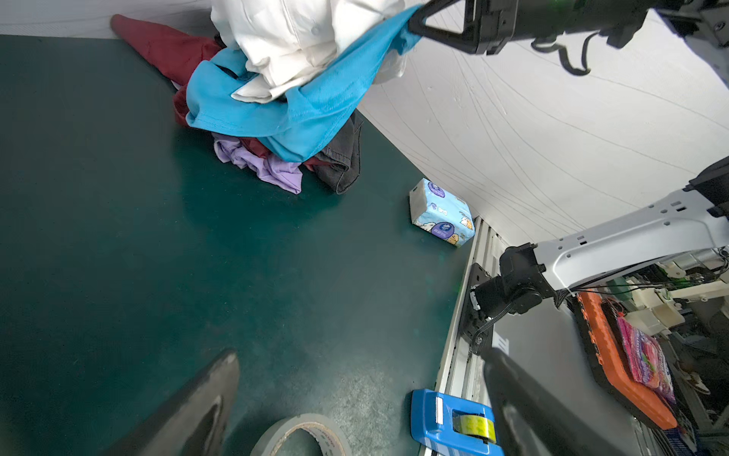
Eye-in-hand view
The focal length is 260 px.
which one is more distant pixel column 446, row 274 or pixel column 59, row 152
pixel column 446, row 274
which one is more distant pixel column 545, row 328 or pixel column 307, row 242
pixel column 545, row 328
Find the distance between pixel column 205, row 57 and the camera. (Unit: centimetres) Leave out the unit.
45.0
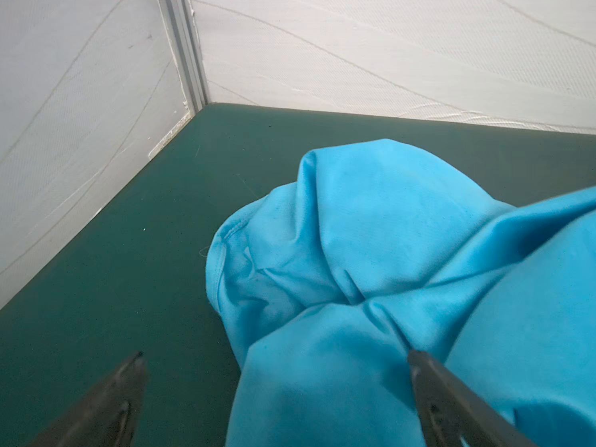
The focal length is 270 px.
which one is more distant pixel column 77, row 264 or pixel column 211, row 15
pixel column 211, row 15
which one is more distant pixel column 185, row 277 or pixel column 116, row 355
pixel column 185, row 277
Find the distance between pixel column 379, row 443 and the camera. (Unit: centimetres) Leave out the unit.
11.3
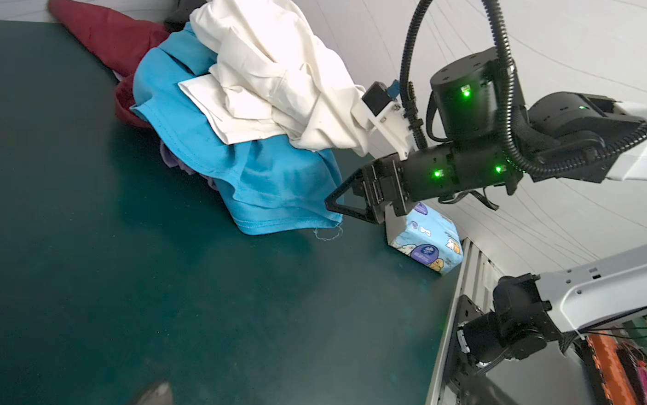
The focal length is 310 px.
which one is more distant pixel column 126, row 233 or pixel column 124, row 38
pixel column 124, row 38
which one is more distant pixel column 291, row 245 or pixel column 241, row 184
pixel column 291, row 245
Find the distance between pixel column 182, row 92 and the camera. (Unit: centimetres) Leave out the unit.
37.4
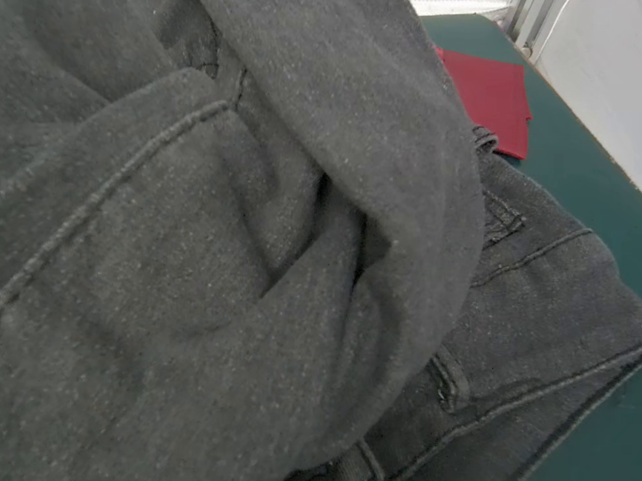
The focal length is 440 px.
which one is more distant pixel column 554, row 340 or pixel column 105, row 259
pixel column 554, row 340
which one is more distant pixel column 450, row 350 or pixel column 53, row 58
pixel column 450, row 350
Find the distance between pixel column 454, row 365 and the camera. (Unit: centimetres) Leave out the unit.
17.6
